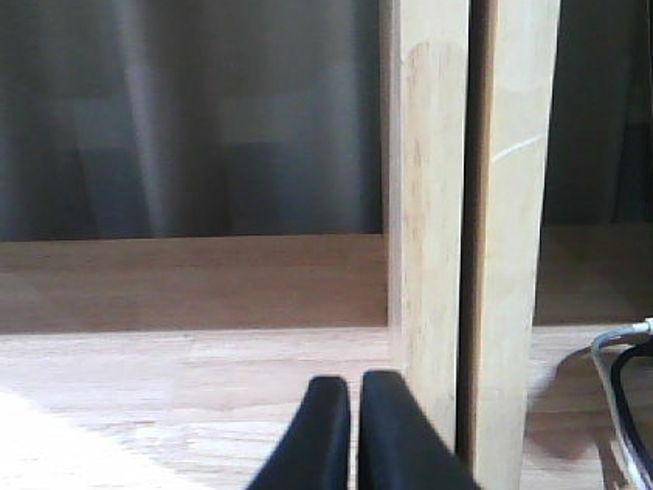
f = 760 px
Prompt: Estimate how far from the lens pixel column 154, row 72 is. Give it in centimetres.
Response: About 57.2 centimetres.

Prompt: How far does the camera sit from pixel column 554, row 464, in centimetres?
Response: About 33.6 centimetres.

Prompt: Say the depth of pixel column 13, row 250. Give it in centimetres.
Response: About 55.1 centimetres.

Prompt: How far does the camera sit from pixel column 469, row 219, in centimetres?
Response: About 23.5 centimetres.

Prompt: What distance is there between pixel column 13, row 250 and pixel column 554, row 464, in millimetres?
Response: About 397 millimetres.

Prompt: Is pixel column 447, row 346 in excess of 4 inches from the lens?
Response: Yes.

